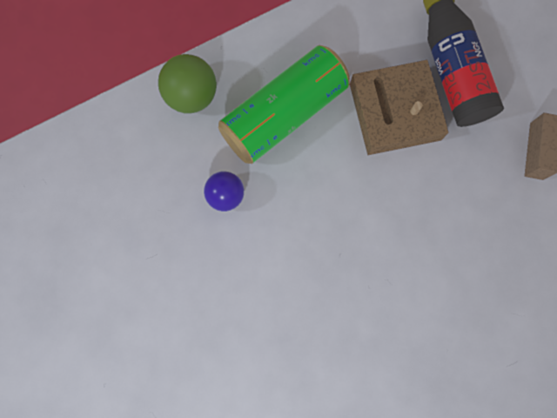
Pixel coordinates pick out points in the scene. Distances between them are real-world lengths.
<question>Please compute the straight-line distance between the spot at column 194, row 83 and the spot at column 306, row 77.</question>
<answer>Approximately 10.8 cm</answer>
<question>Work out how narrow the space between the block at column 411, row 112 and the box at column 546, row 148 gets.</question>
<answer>Approximately 8.8 cm</answer>
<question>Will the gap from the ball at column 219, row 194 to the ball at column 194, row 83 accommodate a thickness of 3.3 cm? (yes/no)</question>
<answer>Yes</answer>
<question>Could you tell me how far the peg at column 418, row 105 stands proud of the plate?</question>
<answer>Approximately 1.5 cm</answer>
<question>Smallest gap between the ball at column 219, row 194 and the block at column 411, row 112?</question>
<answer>Approximately 13.2 cm</answer>
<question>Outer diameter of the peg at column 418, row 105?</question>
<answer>Approximately 0.8 cm</answer>
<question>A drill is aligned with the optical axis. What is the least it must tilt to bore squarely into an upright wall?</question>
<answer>Approximately 78 degrees</answer>
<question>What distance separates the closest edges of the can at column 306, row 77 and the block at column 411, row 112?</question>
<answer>Approximately 0.6 cm</answer>
